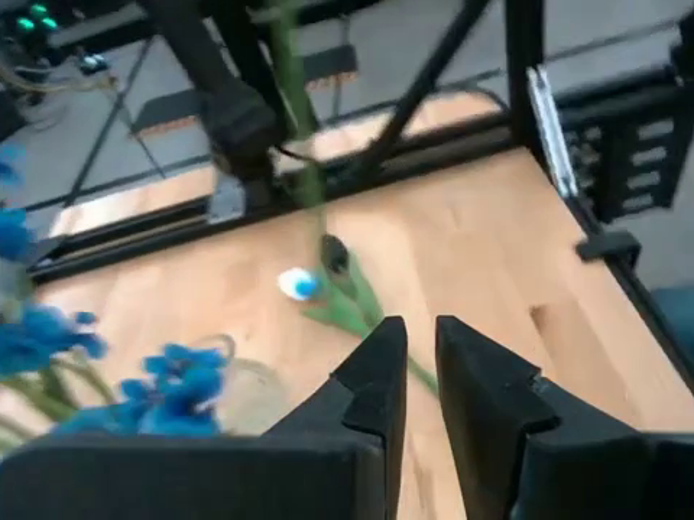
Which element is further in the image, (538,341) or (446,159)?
(446,159)

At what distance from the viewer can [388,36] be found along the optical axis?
2955 millimetres

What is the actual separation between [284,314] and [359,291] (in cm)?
9.3

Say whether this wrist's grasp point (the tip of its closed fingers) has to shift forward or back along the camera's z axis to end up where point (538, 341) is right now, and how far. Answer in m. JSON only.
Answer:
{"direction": "forward", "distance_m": 0.315}

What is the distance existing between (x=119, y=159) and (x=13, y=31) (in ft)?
7.795

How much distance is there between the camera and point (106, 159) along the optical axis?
2.919m

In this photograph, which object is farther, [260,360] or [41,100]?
[41,100]

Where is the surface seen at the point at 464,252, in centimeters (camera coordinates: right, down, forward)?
(13.3, -0.9, 52.1)

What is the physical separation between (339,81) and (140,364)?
245.7 cm

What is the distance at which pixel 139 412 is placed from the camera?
0.619ft

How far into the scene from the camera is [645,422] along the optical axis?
35.1 centimetres

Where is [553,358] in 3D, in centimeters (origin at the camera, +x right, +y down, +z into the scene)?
(18.5, 8.9, 40.7)

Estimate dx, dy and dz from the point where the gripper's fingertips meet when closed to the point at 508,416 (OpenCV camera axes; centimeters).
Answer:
(0.5, 0.1, -4.7)

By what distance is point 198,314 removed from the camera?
1.884 ft

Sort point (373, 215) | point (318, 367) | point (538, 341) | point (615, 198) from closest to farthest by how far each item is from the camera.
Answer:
point (538, 341)
point (318, 367)
point (373, 215)
point (615, 198)

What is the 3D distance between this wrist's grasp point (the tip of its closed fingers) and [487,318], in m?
0.369

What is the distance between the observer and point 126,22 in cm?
105.6

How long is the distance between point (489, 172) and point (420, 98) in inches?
5.16

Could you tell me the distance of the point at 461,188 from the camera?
0.594 meters

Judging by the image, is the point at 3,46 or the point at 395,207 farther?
the point at 3,46

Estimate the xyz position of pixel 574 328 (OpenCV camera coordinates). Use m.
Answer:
(0.212, 0.064, 0.421)

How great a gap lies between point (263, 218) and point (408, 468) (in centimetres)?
39.5

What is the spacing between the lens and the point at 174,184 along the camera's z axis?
0.781 m

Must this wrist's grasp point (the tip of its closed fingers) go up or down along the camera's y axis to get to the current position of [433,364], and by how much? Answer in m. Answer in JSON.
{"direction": "down", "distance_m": 0.079}

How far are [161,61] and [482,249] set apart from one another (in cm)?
390.6

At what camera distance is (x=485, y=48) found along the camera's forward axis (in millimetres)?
2435

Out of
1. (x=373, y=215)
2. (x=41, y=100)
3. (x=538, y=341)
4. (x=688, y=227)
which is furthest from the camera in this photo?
(x=41, y=100)
